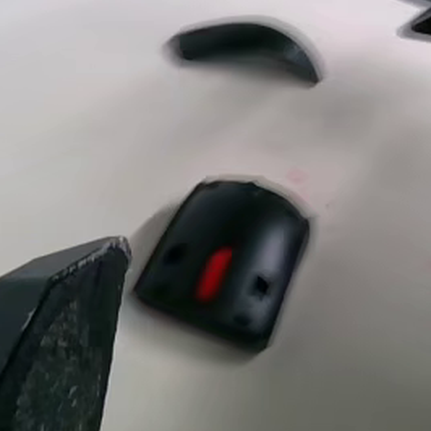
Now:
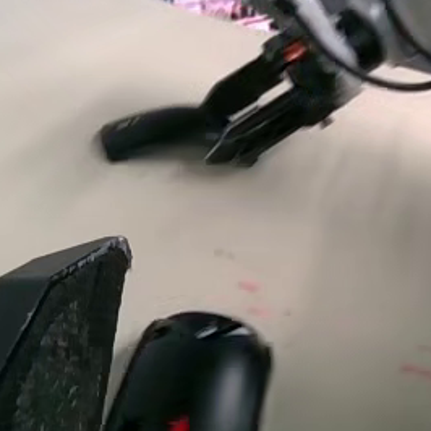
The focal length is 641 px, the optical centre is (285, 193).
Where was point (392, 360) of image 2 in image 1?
[425, 255]
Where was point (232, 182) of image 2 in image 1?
[292, 92]
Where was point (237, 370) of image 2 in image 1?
[278, 227]
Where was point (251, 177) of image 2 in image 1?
[311, 90]
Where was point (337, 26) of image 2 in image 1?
moved
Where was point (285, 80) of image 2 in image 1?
moved
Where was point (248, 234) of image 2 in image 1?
[301, 135]
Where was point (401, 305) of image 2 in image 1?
out of view
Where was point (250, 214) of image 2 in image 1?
[305, 120]
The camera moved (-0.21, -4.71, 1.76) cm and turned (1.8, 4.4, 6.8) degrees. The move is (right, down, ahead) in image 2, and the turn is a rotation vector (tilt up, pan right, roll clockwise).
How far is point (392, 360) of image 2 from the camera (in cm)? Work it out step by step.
Same point in image 1: (425, 255)
Lens distortion: small
Corrected for the turn = (425, 255) rotated by (-1.8, -4.4, -6.8) degrees = (382, 260)
Shift in y = 260 - 360 = -100 px
Pixels from centre = 260 - 193 = 67 px
Depth = (focal length × move down - pixels from centre × move ahead) / shift = (641 × (-4.71) - 67 × 1.76) / (-100) = (-3019.11 - 117.92) / (-100) = -3137.03 / (-100) = 31.4 cm
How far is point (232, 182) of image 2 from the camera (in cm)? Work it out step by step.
Same point in image 1: (292, 92)
Lens distortion: small
Corrected for the turn = (292, 92) rotated by (-1.8, -4.4, -6.8) degrees = (232, 115)
Shift in y = 115 - 182 = -67 px
Pixels from centre = 115 - 193 = -78 px
Depth = (focal length × move down - pixels from centre × move ahead) / shift = (641 × (-4.71) - (-78) × 1.76) / (-67) = (-3019.11 - (-137.28)) / (-67) = -2881.83 / (-67) = 43.0 cm
